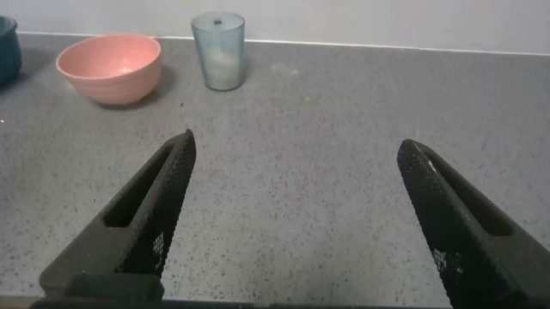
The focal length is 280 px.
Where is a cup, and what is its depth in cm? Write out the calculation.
Location: (218, 51)
Opposite edges: (196, 51), (244, 51)
Size in the image = 244 - 196 = 48 px
Physical size ≈ 7.6 cm
Distance = focal length * physical size / size in the image = 280 * 7.6 / 48 = 44.3 cm
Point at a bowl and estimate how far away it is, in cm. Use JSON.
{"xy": [109, 66], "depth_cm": 47.4}
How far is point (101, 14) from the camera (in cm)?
60.5
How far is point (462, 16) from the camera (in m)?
0.596
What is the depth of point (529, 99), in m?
0.507
